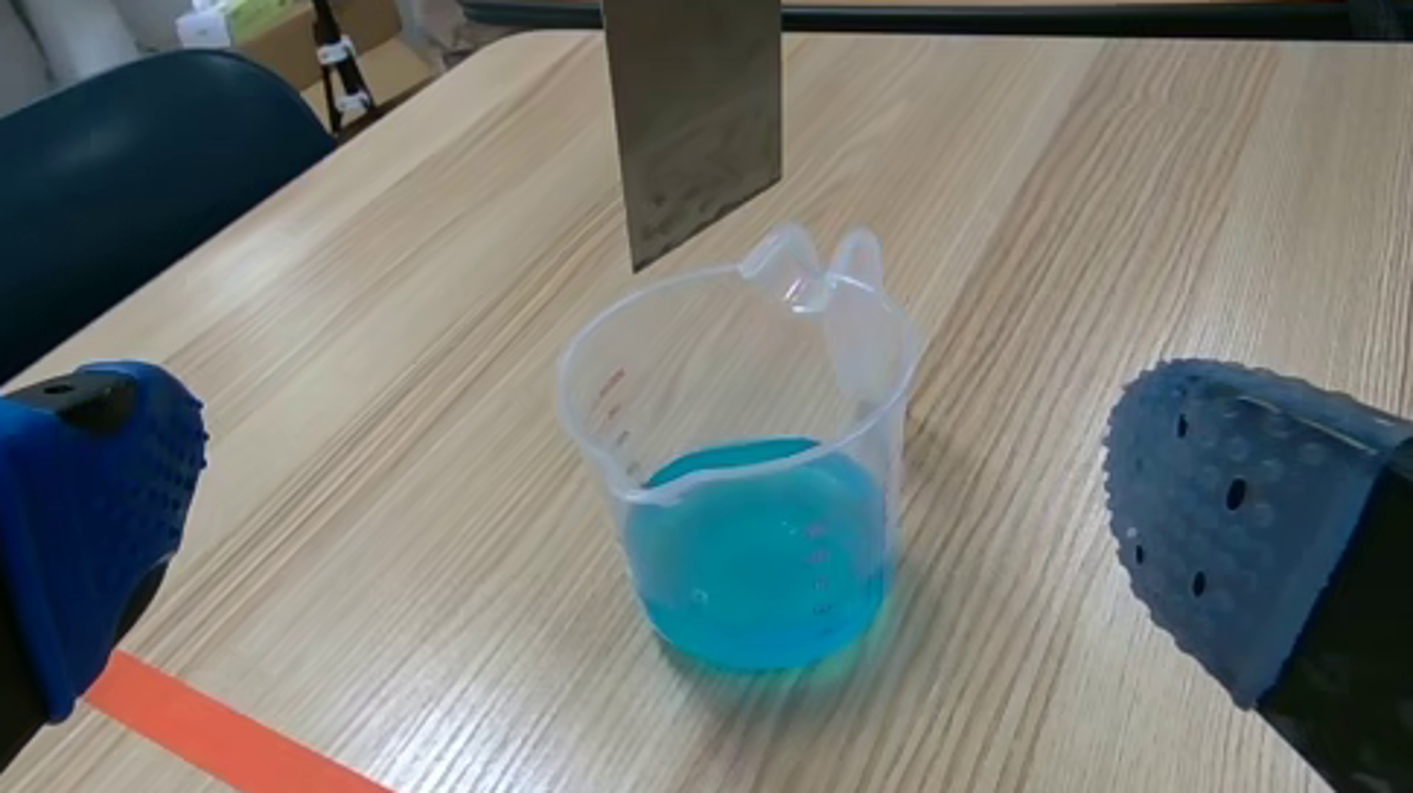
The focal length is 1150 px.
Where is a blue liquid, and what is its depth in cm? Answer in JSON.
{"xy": [761, 572], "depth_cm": 29.1}
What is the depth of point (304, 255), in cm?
59.8
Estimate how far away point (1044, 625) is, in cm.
31.3
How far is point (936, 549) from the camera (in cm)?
34.3
